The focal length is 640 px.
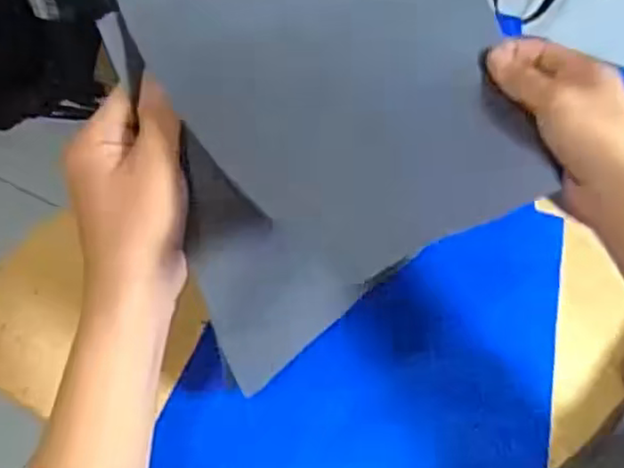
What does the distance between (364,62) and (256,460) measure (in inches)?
9.41

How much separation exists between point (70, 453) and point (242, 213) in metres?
0.15

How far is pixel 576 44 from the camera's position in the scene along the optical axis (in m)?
1.30

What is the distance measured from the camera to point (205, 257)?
1.158 feet

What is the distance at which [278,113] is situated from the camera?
36.6 cm

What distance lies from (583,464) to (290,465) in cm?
16.0

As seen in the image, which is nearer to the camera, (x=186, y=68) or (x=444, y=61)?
(x=186, y=68)

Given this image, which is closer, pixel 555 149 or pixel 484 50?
pixel 555 149

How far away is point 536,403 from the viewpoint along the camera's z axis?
1.312ft

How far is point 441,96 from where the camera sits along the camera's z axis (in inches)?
15.64

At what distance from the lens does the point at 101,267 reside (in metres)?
0.31

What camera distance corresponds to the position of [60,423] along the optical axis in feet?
0.97

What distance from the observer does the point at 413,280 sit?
431 millimetres

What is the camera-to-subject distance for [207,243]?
1.157 ft

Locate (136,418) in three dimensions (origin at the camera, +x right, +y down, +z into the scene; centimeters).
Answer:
(-8.5, 8.9, 31.4)

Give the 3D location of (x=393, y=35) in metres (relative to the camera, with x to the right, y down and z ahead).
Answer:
(0.049, -0.119, 0.382)

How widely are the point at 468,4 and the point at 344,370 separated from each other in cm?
23.3

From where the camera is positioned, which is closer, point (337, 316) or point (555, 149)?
point (555, 149)

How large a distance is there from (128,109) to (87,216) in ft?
0.19

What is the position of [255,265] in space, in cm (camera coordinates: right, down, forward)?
(-3.3, 1.8, 37.3)

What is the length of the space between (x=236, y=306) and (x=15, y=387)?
17.1 cm
